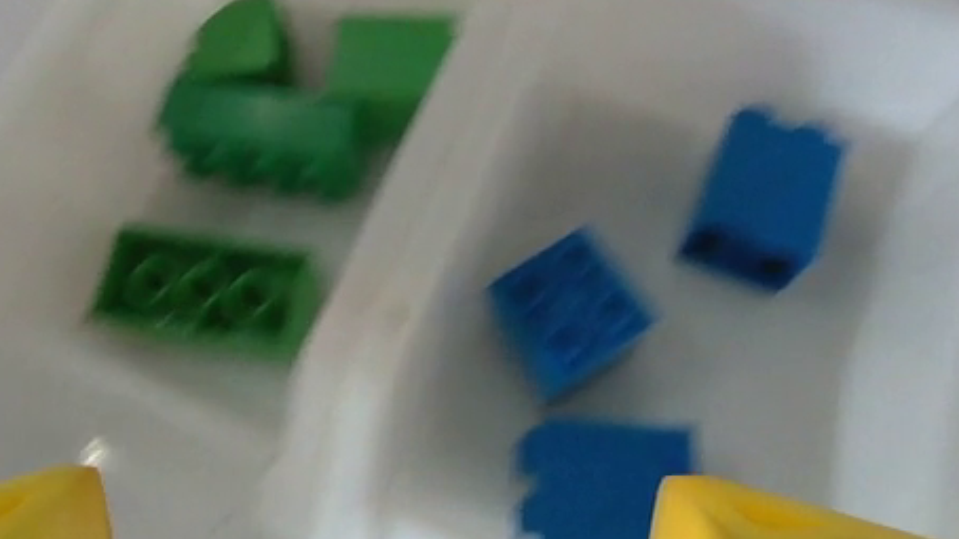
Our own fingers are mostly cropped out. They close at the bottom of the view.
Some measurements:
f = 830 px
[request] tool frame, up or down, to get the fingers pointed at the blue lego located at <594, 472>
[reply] down
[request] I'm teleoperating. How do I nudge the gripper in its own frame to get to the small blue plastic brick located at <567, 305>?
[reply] right by 1.9 inches; down by 1.7 inches; forward by 4.5 inches
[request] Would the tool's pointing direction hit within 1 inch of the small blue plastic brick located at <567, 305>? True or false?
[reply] false
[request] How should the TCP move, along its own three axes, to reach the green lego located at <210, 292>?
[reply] left by 2.1 inches; down by 2.5 inches; forward by 5.9 inches
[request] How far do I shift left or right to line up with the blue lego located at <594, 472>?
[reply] right by 2.1 inches
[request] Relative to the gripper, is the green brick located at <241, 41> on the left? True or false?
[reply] true
